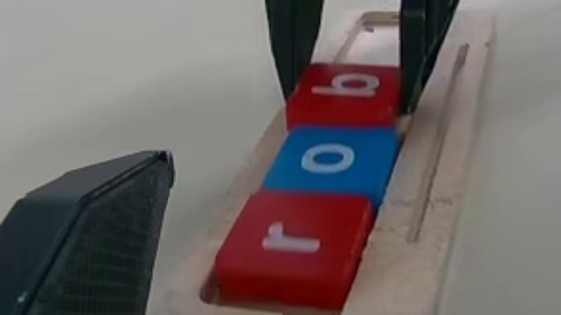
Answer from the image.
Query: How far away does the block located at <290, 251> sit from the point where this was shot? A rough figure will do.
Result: roughly 0.17m
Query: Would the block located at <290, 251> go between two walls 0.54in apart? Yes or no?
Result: no
